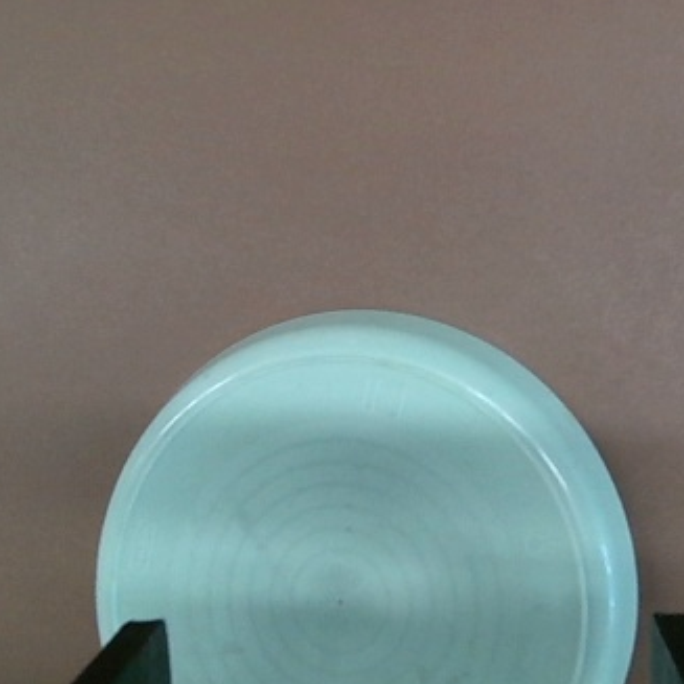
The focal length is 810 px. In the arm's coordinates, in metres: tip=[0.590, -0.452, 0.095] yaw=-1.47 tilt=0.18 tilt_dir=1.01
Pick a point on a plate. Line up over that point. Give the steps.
Plate: at (367, 523)
Going straight down, the gripper lands at: (467, 539)
Offset right in the picture ≈ -0.031 m
Offset up in the picture ≈ 0.004 m
Picture right, in the arm's axes = (cos(yaw), sin(yaw)) = (cos(-1.47), sin(-1.47)) = (0.101, -0.995)
Picture up, in the arm's axes = (-sin(yaw), cos(yaw)) = (0.995, 0.101)
Move = offset right * picture right + offset up * picture up = -0.031 * (0.101, -0.995) + 0.004 * (0.995, 0.101) = (0.001, 0.031) m
Target = tip + move = (0.590, -0.452) + (0.001, 0.031) = (0.591, -0.421) m
Distance to move = sqrt(0.001^2 + 0.031^2) = 0.031 m
Lined up before moving (within 0.02 m)? 0.031 >= 0.02, so no
